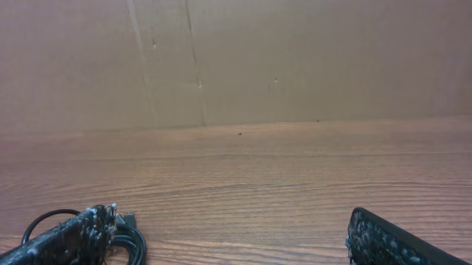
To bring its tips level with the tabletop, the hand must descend 18.5 cm.
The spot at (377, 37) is 18.7 cm above the tabletop.
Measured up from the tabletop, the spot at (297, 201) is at 0.0 cm.
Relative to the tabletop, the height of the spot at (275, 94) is 7.4 cm.
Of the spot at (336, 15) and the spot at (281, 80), the spot at (281, 80) is lower.
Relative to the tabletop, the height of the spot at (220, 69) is 14.8 cm.
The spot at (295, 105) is 4.2 cm above the tabletop.
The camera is 25.7 cm above the tabletop.
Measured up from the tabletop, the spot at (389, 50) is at 15.8 cm.
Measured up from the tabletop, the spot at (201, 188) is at 0.0 cm.
